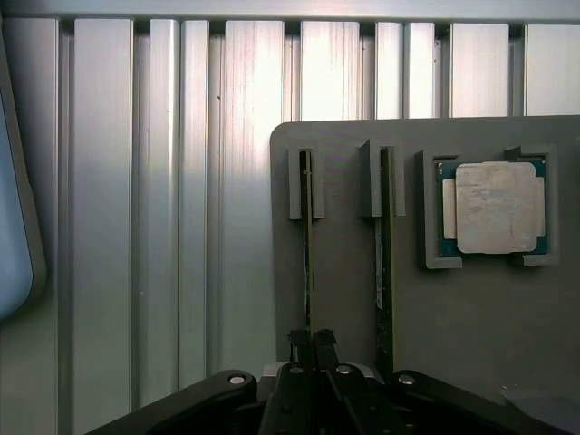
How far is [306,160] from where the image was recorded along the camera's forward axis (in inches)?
6.19

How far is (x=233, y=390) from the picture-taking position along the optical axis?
0.312 feet

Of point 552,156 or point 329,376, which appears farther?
point 552,156

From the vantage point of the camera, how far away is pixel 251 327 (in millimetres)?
187

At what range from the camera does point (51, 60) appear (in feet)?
0.615

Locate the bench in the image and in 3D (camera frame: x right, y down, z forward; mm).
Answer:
(182, 227), at (-56, 3, 188)

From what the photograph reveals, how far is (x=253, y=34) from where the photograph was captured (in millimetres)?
189

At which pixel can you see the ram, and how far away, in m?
(308, 264), 0.170 m

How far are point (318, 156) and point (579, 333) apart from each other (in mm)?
162

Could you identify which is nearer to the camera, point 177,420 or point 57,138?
point 177,420

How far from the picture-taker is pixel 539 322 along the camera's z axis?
0.180 m

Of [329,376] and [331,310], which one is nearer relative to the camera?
[329,376]

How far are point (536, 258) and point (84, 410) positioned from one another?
242 mm

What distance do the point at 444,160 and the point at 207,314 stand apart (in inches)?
5.61

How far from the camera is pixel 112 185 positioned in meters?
0.188

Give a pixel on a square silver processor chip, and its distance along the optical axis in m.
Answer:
[494, 207], 0.166 m

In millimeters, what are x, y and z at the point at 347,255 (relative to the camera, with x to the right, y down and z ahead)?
(29, 17, 180)

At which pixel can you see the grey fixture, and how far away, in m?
(454, 316), 0.180 m

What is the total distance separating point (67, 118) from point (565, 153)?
262 millimetres

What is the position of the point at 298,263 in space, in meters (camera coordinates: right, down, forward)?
(0.005, 0.021, 0.180)

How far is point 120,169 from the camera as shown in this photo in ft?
0.615
